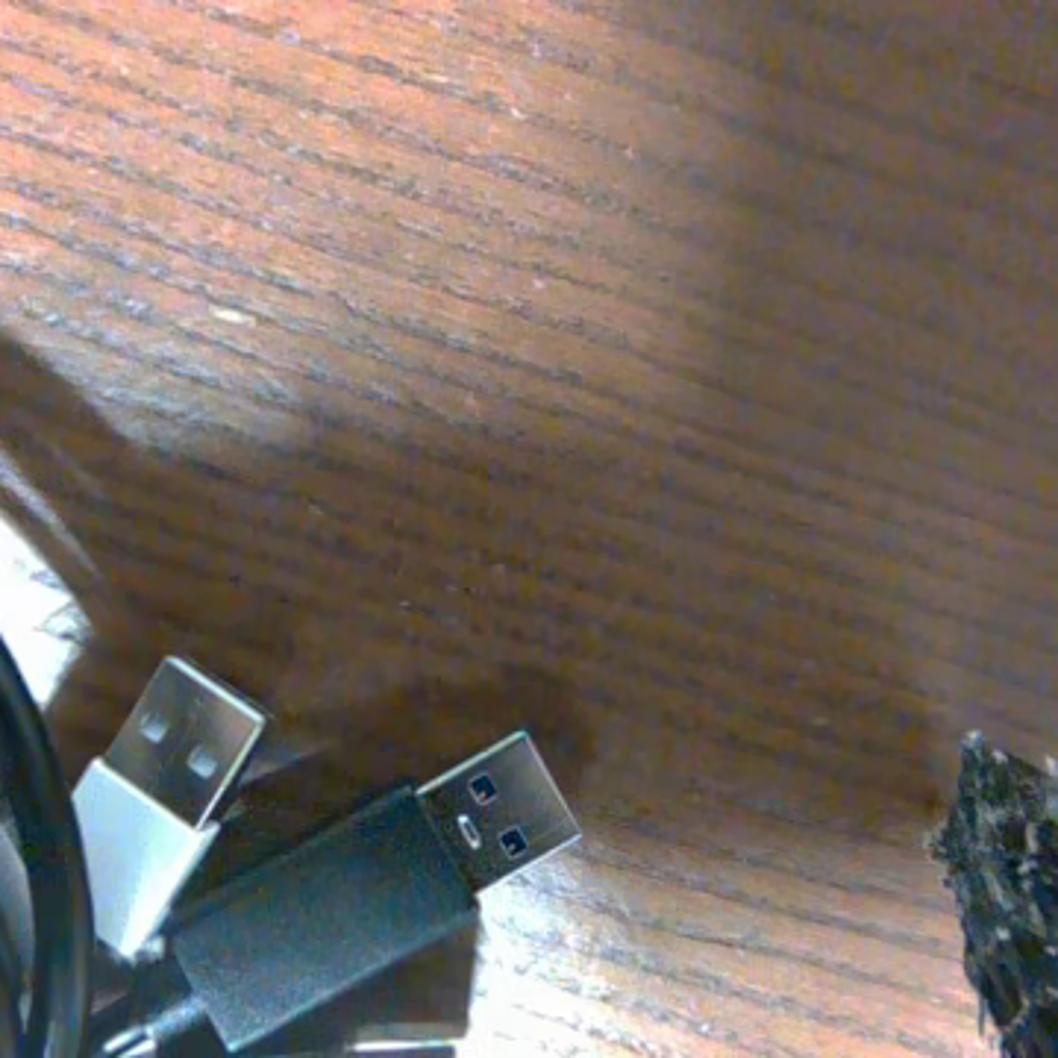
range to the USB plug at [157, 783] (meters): 0.09
